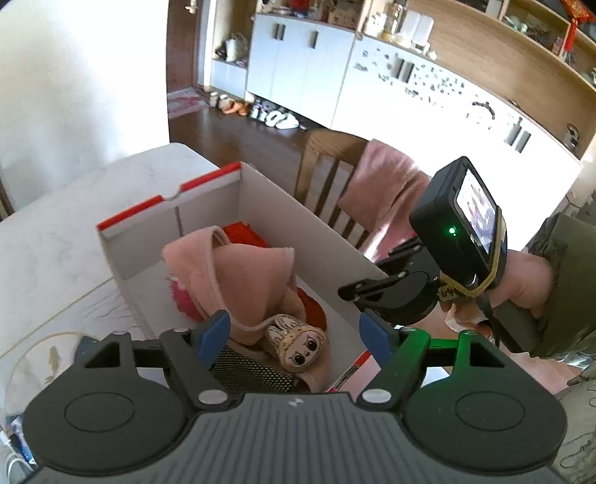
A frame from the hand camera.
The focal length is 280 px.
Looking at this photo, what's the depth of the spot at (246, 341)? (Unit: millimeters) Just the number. 259
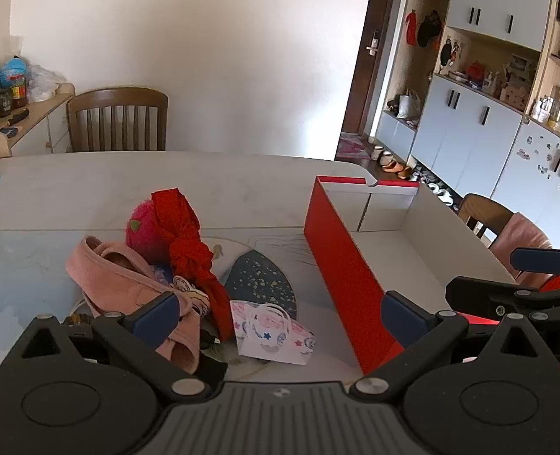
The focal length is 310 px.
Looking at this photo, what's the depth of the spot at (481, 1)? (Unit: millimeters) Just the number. 1476
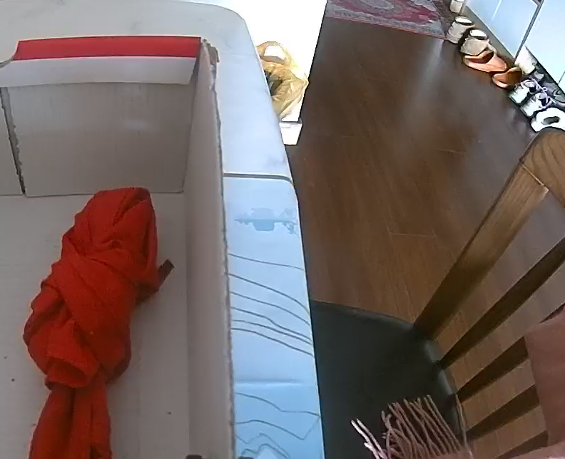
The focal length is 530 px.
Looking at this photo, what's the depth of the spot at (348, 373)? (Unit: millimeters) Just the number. 660
